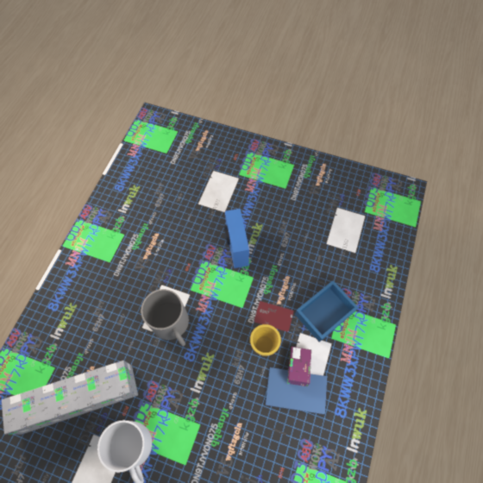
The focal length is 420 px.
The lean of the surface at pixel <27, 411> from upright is 90°.
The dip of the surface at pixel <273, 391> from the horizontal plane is 0°.
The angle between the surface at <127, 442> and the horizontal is 0°.
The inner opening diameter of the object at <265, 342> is 58 mm.
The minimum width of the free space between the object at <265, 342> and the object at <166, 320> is 145 mm.
